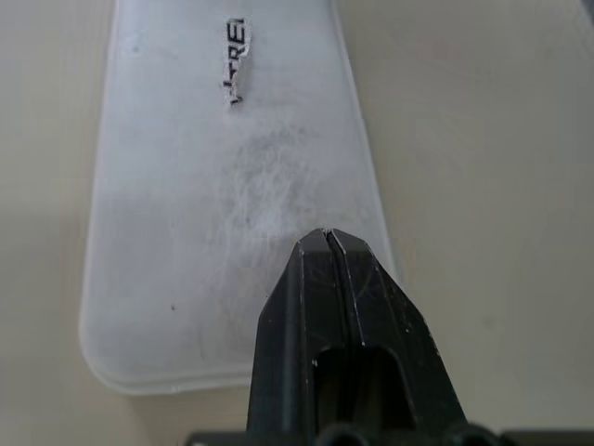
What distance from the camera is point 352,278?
0.233 ft

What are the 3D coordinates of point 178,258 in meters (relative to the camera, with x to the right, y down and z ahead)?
(-0.031, 0.009, 0.098)

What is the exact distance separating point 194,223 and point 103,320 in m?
0.033

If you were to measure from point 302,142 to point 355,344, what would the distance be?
7.1cm

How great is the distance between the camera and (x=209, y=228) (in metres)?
0.101

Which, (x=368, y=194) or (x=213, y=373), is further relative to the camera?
(x=368, y=194)

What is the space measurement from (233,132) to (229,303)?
5.0 cm

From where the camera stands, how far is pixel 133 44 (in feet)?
0.390

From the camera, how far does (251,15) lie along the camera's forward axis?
0.131 m

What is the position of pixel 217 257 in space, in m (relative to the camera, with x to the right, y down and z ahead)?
(-0.021, 0.009, 0.099)

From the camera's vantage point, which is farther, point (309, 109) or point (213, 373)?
point (309, 109)

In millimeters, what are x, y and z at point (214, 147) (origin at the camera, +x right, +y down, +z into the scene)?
(-24, -23, 108)

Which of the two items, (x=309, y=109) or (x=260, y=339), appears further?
(x=309, y=109)

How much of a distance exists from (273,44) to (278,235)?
0.071m

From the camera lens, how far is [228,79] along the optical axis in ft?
0.381

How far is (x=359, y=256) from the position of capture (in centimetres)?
7.9

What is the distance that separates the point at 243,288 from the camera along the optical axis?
9.7 cm

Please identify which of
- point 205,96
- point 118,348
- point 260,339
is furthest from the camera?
point 205,96

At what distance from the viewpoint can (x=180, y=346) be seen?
0.092 meters

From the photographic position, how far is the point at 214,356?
9.2cm

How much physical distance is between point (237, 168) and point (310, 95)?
3.8cm

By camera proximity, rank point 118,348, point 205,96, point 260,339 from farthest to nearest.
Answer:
point 205,96 > point 118,348 > point 260,339
